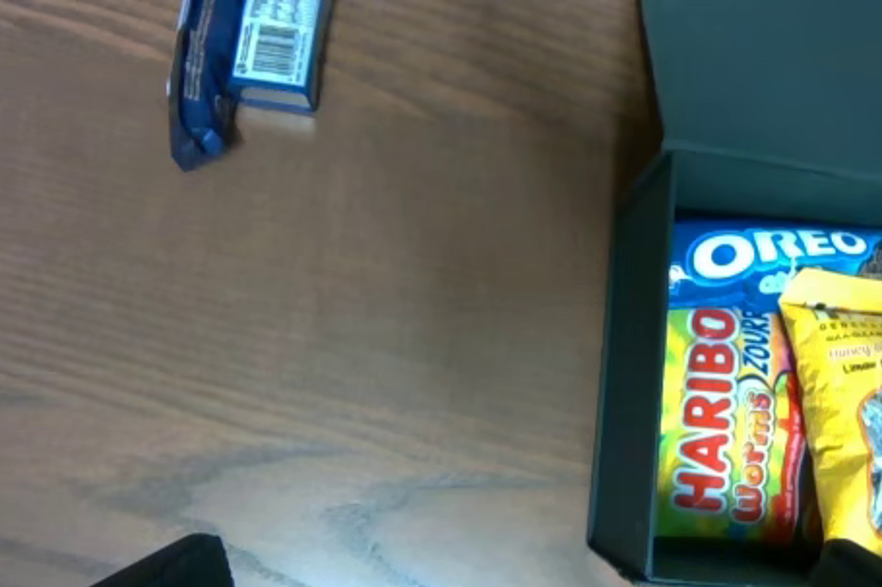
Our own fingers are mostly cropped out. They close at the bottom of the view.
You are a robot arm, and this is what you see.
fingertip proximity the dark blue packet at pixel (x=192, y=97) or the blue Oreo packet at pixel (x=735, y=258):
the blue Oreo packet
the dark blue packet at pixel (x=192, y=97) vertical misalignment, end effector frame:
up by 4.9 centimetres
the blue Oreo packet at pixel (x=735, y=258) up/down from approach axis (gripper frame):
down by 2.1 centimetres
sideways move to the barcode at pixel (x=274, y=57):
left by 11.9 centimetres
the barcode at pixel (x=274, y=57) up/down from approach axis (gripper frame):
up by 6.6 centimetres
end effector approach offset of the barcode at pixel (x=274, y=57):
27.0 centimetres
